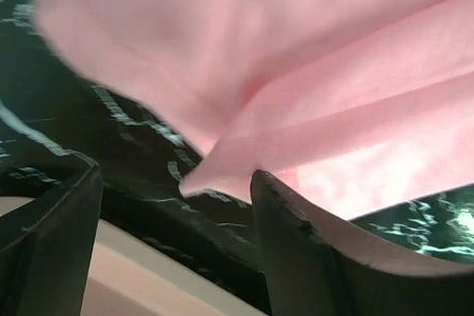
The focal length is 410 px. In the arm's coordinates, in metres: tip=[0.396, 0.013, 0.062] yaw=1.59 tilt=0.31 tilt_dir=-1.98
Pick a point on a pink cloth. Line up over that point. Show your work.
Pink cloth: at (312, 19)
Where the gripper would land: (203, 107)
Error right in the picture ≈ 0.035 m
Error up in the picture ≈ 0.047 m
Picture right, in the arm's axes = (cos(yaw), sin(yaw)) = (cos(1.59), sin(1.59)) = (-0.019, 1.000)
Picture up, in the arm's axes = (-sin(yaw), cos(yaw)) = (-1.000, -0.019)
Move = error right × picture right + error up × picture up = 0.035 × (-0.019, 1.000) + 0.047 × (-1.000, -0.019) = (-0.048, 0.034) m
New position = tip + move = (0.396, 0.013) + (-0.048, 0.034) = (0.348, 0.047) m
Distance to move = √((-0.048)² + 0.034²) = 0.059 m
Lined up already (within 0.02 m)? 0.059 ≥ 0.02, so no
